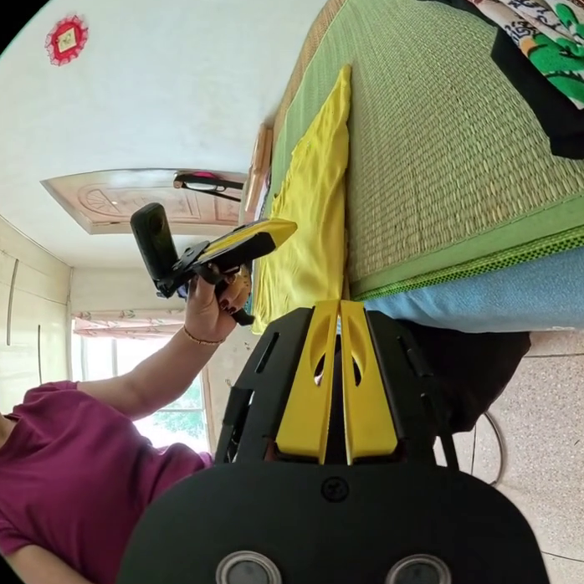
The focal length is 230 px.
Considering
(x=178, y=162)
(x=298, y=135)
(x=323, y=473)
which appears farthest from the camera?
(x=178, y=162)

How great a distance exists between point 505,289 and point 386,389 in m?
0.094

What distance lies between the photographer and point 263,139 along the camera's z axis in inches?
40.19

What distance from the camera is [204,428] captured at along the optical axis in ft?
10.484

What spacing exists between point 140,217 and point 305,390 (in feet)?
0.853

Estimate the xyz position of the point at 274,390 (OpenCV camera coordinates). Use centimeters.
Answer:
(-0.7, 3.2, 7.3)

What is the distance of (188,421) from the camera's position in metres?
3.172

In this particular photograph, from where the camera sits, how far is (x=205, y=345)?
325mm

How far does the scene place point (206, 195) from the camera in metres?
1.798

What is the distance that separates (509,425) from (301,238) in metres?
0.722

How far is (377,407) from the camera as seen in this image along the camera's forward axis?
0.064m

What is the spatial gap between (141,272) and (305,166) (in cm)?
355.5

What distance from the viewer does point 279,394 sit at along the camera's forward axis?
7.2 cm

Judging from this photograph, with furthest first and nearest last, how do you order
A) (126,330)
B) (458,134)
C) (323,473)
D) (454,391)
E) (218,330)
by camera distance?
1. (126,330)
2. (218,330)
3. (454,391)
4. (458,134)
5. (323,473)

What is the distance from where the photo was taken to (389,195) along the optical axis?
0.181m

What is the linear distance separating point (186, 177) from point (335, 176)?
5.090 feet

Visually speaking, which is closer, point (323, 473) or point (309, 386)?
point (323, 473)

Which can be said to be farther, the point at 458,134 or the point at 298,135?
the point at 298,135

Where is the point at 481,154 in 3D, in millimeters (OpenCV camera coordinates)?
(101, -81, 90)

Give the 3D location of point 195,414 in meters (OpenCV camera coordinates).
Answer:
(-1.563, 1.830, 3.214)

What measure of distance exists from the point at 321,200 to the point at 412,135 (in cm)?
15.1

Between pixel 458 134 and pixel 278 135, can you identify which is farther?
pixel 278 135

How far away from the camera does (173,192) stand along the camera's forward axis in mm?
1697
